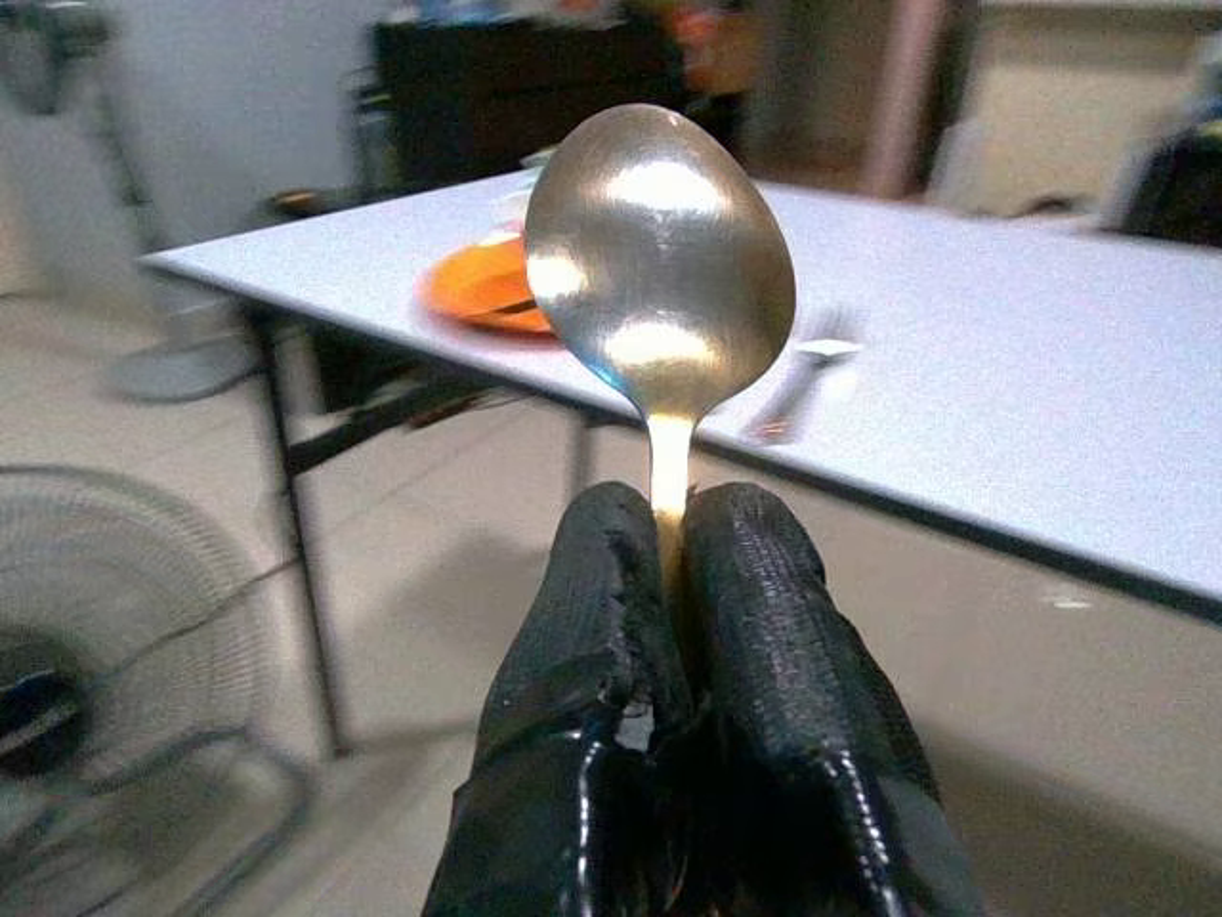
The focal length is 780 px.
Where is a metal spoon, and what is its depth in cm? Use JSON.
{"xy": [655, 268], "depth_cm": 12.1}
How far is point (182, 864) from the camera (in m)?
0.872
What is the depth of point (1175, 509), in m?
0.373
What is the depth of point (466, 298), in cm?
56.0
